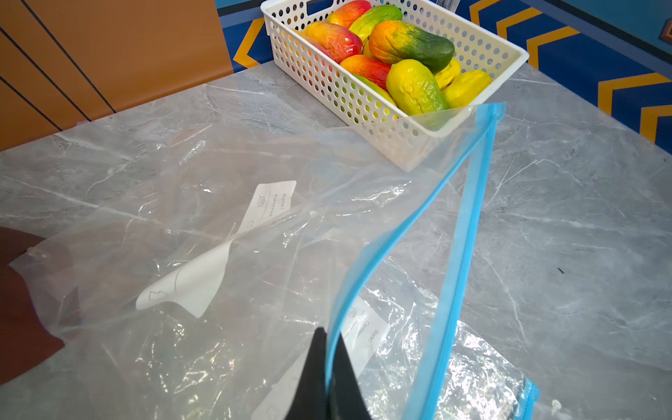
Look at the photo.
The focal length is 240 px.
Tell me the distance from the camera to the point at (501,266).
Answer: 281 mm.
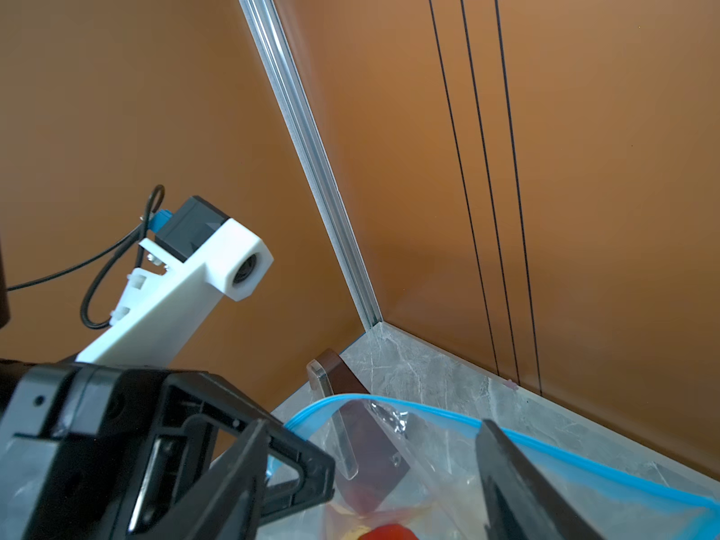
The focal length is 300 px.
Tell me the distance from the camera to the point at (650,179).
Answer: 253 mm.
